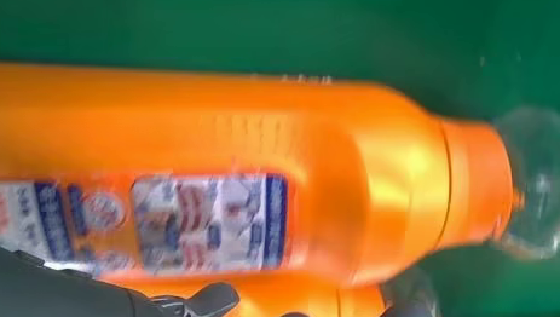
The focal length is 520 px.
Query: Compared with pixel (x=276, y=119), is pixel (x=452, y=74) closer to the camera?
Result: no
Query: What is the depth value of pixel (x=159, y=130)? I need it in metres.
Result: 0.197
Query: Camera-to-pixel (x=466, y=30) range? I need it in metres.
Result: 0.224
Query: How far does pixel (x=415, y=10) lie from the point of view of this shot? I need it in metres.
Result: 0.218
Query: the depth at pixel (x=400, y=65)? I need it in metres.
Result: 0.231
